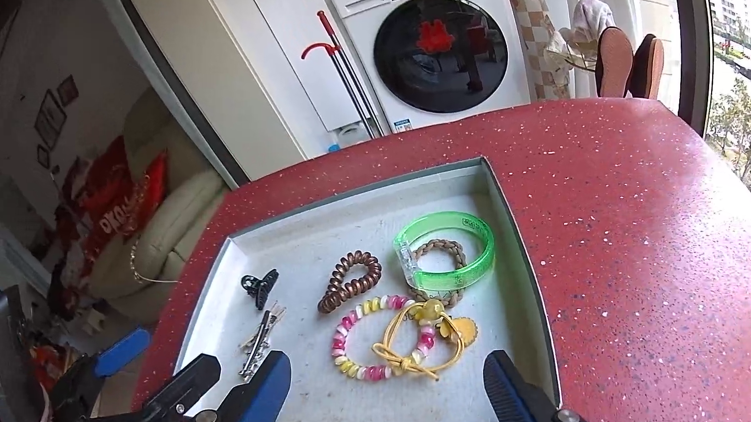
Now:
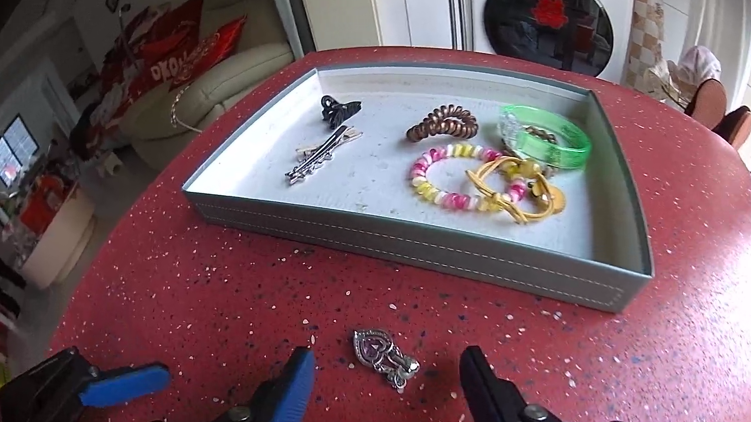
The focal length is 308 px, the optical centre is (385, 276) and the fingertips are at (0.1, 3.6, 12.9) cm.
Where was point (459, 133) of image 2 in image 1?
[362, 290]
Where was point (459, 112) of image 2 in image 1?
[359, 257]
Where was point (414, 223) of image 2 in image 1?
out of view
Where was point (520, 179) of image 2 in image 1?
[427, 324]
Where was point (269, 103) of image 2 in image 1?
[201, 298]
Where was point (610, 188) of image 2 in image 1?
[521, 279]
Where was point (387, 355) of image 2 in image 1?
out of view
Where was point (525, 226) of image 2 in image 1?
[440, 376]
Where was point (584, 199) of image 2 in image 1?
[499, 303]
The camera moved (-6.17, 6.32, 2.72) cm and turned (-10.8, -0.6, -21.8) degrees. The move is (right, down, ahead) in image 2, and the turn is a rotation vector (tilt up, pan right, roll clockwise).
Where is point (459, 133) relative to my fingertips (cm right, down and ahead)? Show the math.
Match in image 1: (362, 290)
Lens distortion: too large to triangulate
Depth ~ 20.1 cm
Right of the camera ~ 5.3 cm
Down from the camera ~ -10.4 cm
Offset = (right, down, depth) - fingertips = (5.3, -10.4, 20.1) - (0.1, 3.6, 12.9) = (5.2, -14.0, 7.2) cm
Between the fingers? no
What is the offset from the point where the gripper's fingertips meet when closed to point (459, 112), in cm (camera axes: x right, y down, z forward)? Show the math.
Match in image 1: (359, 257)
Lens distortion: too large to triangulate
Depth ~ 21.2 cm
Right of the camera ~ 5.8 cm
Down from the camera ~ -12.8 cm
Offset = (right, down, depth) - fingertips = (5.8, -12.8, 21.2) - (0.1, 3.6, 12.9) = (5.7, -16.4, 8.3) cm
Between the fingers? no
